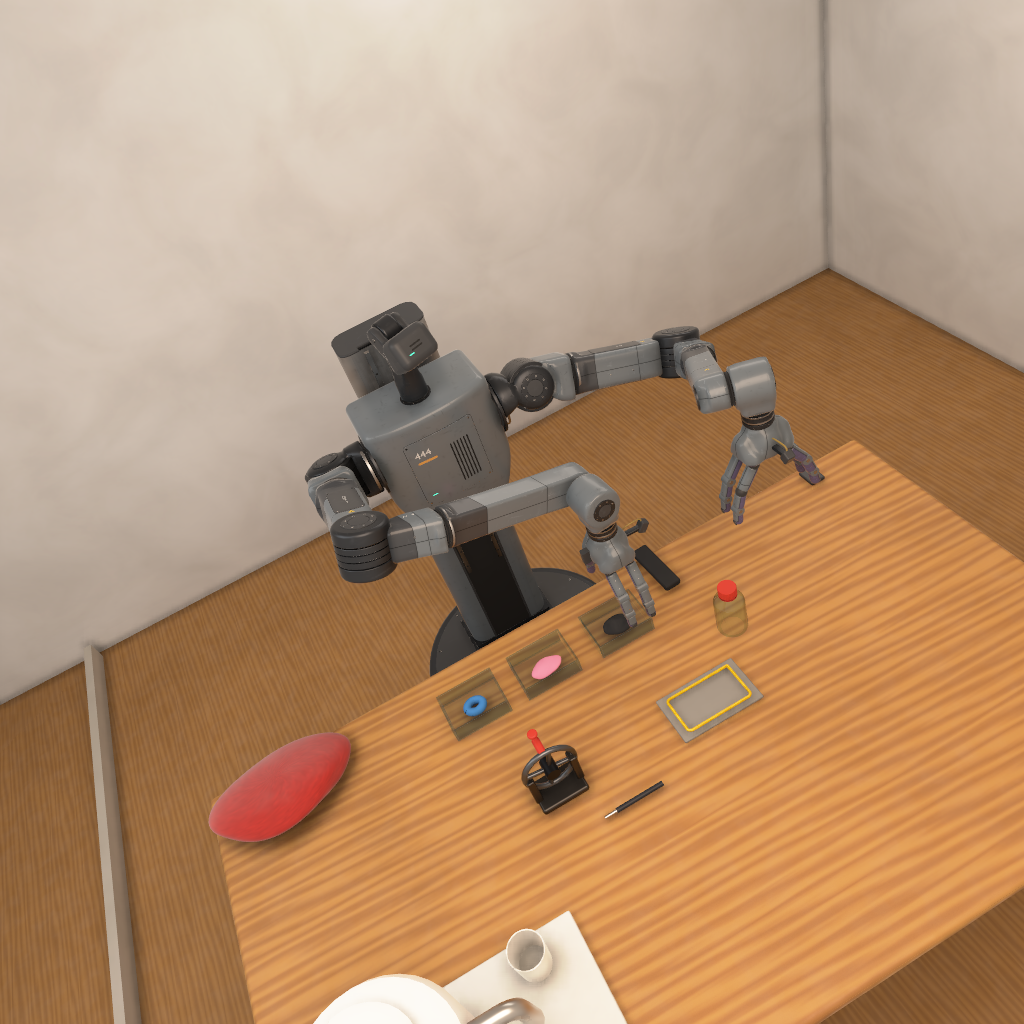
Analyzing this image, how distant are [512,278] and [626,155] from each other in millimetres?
592

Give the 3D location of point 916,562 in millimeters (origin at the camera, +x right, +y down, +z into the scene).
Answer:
(841, 105, 1803)

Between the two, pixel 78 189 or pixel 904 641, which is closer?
pixel 904 641

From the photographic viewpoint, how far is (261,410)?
309.5cm

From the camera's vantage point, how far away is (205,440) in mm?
3071

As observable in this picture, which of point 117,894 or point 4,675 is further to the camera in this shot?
point 4,675

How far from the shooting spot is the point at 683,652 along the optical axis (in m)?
1.805

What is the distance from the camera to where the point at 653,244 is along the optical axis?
3386 millimetres

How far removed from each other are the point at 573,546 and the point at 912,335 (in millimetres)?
1596

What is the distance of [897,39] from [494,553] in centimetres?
220.1

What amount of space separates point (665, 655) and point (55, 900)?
83.89 inches

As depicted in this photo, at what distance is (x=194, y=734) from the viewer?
2982 millimetres

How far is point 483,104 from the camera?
280.4 centimetres

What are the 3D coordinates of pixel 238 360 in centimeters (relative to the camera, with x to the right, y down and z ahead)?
(-93.1, -51.6, 295.3)

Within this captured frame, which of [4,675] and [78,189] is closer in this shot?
[78,189]

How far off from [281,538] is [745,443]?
229.7 cm

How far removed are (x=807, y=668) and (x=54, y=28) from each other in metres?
2.408

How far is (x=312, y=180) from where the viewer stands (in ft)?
8.916

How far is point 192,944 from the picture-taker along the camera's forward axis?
2.454 meters

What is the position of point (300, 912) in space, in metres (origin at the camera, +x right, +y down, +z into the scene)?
(-0.400, 0.757, 1.640)

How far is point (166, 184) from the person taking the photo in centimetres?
255.3

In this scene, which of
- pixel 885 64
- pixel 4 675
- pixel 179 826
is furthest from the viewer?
pixel 4 675

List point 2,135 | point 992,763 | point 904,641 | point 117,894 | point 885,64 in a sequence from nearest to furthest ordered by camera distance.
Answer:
point 992,763
point 904,641
point 2,135
point 117,894
point 885,64
